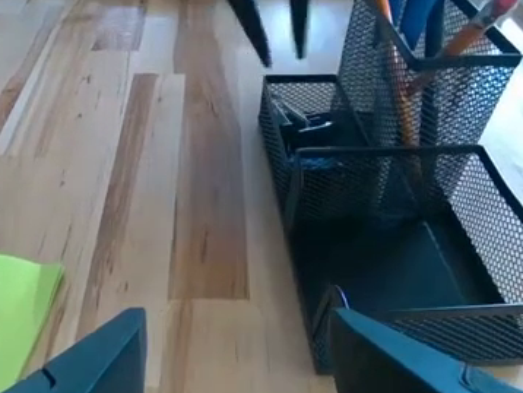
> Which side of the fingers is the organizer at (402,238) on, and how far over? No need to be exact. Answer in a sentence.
Measured sideways from the fingers, the position of the organizer at (402,238) is 0.11 m to the right.
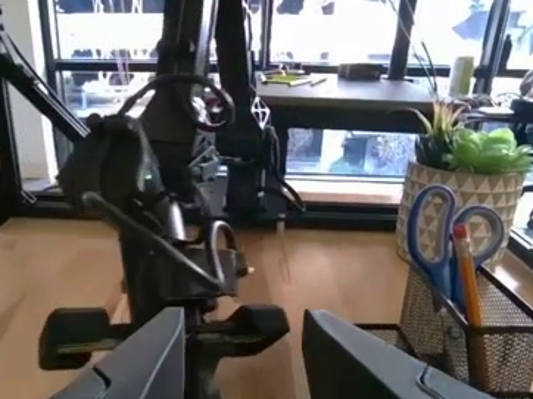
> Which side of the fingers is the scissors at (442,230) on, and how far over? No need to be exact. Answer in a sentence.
Measured sideways from the fingers, the position of the scissors at (442,230) is 0.17 m to the right.
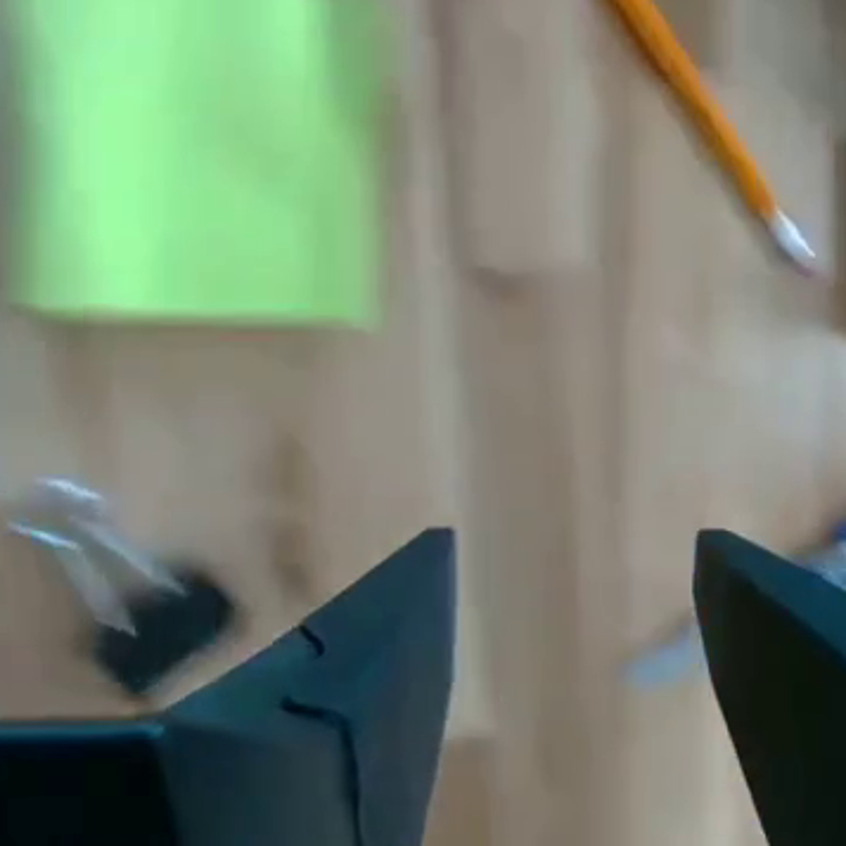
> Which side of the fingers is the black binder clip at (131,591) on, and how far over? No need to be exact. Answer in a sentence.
Measured sideways from the fingers, the position of the black binder clip at (131,591) is 0.11 m to the left.
